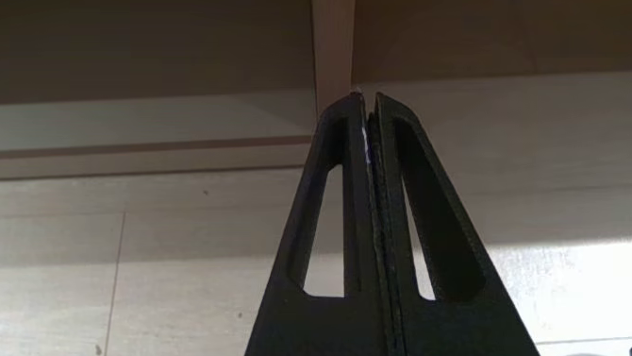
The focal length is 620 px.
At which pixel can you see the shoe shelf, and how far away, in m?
[20,124], 0.785 m

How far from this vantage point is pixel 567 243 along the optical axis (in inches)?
30.61

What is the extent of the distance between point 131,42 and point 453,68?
46.7 centimetres

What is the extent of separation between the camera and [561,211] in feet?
2.621

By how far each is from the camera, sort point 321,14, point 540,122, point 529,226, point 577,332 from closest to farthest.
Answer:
point 321,14 < point 577,332 < point 529,226 < point 540,122

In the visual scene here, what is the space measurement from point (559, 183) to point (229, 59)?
1.550 feet

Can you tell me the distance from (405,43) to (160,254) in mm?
475

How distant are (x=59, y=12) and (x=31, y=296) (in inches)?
15.87

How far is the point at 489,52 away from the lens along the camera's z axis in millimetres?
925

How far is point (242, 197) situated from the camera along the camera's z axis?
2.674 ft

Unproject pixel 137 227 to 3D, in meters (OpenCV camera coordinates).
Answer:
(-0.230, 0.062, 0.797)

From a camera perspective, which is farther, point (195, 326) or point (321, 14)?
point (195, 326)

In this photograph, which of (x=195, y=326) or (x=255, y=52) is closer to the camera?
(x=195, y=326)

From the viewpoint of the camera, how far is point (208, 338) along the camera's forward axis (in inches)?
28.57

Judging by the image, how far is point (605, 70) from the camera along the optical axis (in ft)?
2.964

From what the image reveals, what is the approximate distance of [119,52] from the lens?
83.8cm

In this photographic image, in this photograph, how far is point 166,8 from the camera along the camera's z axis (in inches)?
34.35

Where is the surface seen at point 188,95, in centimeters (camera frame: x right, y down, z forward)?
(-16.7, -10.9, 80.2)
